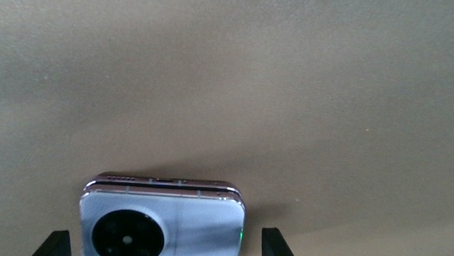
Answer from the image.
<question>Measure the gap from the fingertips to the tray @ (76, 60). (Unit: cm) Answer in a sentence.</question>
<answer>I don't see the tray anywhere in the frame.</answer>
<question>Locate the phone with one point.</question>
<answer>(162, 249)</answer>
